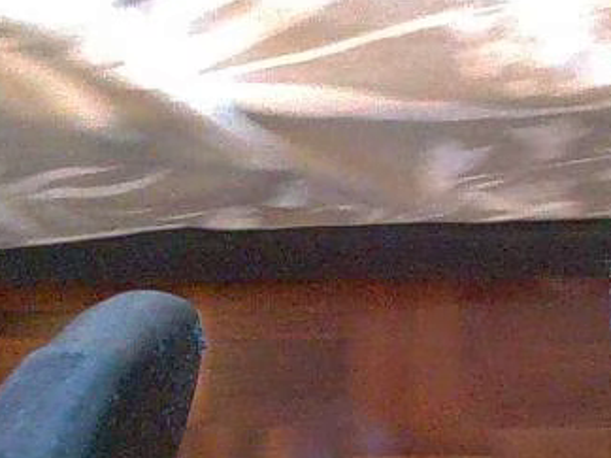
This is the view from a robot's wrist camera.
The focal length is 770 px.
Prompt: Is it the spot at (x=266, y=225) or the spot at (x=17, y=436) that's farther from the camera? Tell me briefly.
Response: The spot at (x=266, y=225) is the farther one.

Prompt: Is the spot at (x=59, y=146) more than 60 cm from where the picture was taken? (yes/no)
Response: No.

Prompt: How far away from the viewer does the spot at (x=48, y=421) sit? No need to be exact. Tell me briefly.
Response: Looks like 7 cm.

